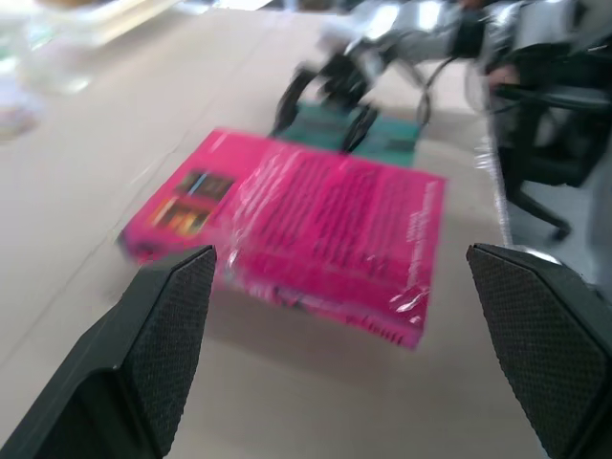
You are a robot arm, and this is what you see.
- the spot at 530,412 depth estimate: 2.9 in
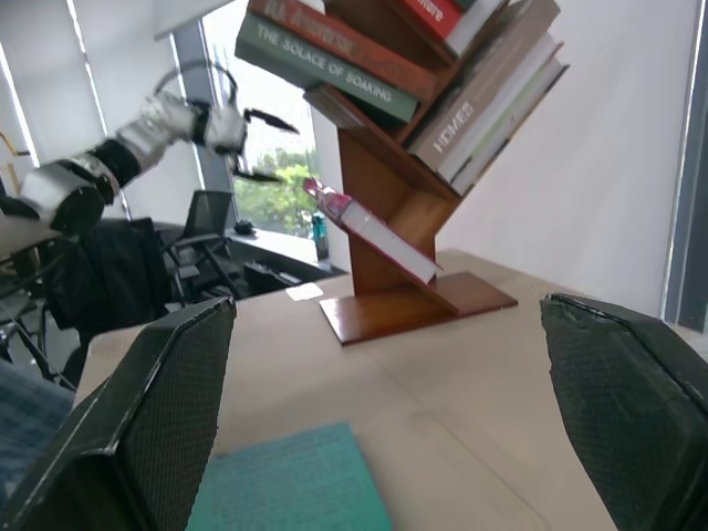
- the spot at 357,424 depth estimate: 17.4 in
